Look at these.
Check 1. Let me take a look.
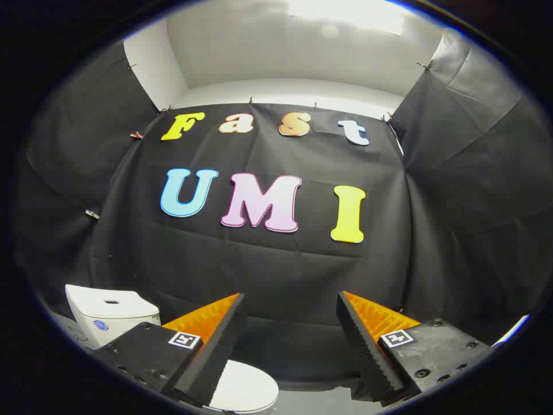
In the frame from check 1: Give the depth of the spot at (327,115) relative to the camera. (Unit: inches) Maybe 50.3 inches.
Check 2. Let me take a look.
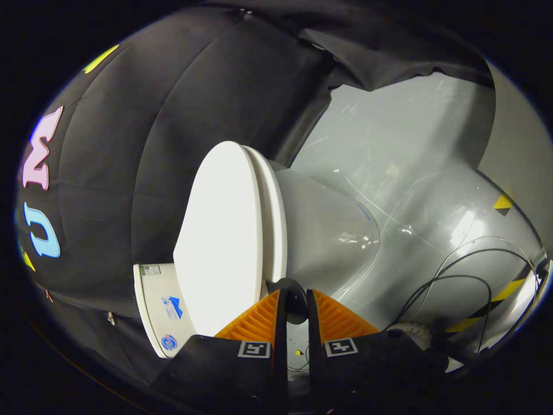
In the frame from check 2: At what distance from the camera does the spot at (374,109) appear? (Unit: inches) The spot at (374,109) sits about 14.2 inches away.
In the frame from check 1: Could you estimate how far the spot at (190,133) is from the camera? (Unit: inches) That's 48.9 inches.
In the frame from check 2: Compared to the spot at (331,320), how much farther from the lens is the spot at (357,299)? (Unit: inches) The gap is 9.4 inches.
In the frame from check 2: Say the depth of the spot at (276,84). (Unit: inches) Estimated at 19.7 inches.
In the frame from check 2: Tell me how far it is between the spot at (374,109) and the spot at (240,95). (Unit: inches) I'd say 15.9 inches.
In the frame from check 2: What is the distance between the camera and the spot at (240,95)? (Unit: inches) It's roughly 19.5 inches from the lens.
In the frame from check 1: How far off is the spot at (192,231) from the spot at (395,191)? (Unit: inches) Somewhere around 44.5 inches.
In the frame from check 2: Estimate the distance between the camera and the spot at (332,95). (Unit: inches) I'd say 19.2 inches.
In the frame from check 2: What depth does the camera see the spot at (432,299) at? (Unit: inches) 7.7 inches, roughly.
